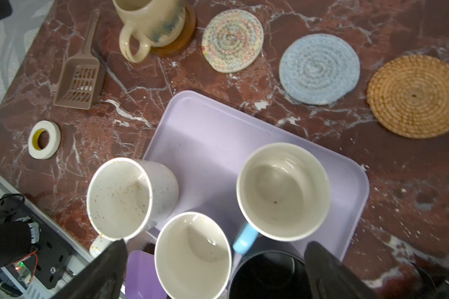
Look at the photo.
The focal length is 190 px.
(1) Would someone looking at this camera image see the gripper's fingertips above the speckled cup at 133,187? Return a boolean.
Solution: false
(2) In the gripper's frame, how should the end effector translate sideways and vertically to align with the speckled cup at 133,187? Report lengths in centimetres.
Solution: 12.5 cm to the left, 11.9 cm down
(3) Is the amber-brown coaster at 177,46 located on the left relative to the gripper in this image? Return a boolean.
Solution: true
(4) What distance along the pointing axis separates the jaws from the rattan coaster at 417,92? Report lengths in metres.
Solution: approximately 0.188 m
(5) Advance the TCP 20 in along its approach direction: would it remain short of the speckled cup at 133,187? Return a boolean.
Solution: false
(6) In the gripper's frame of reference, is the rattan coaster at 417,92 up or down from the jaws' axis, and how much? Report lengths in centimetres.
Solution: 2.7 cm up
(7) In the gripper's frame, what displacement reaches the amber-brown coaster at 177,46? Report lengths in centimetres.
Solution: 5.8 cm to the left, 7.3 cm up, 31.6 cm forward
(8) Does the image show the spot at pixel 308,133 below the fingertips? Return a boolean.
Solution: false
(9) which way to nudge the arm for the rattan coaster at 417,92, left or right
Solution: right
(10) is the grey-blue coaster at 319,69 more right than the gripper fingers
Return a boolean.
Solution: true
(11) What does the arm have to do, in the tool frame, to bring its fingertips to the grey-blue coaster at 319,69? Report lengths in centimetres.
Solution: 16.2 cm to the right, 4.6 cm up, 23.5 cm forward
